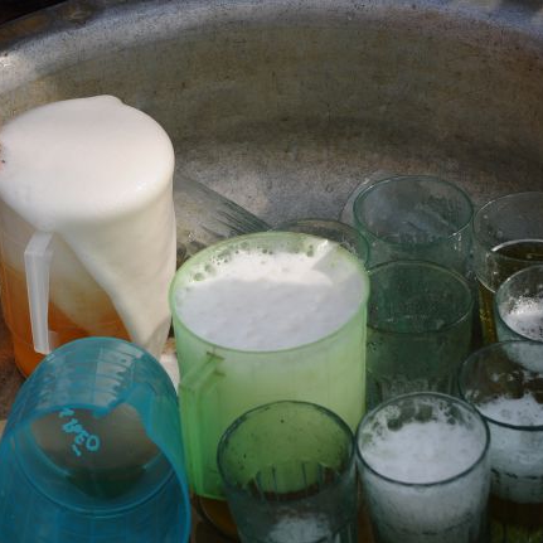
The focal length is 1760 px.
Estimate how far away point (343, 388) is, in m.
1.11
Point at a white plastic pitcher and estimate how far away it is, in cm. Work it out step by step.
Pixel: (83, 227)
Edges: (78, 338), (86, 98)
Apparent size = √((86 - 78)² + (338 - 98)²) = 240 px
Physical size ≈ 15.8 cm
Distance = focal length · physical size / apparent size = 1760 · 15.8 / 240 = 115.9 cm
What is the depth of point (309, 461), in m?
1.06
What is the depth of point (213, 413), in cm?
109.4
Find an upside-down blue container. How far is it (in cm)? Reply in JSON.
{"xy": [92, 464], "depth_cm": 113.7}
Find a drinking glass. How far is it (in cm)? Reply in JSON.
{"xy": [528, 437], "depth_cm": 103.8}
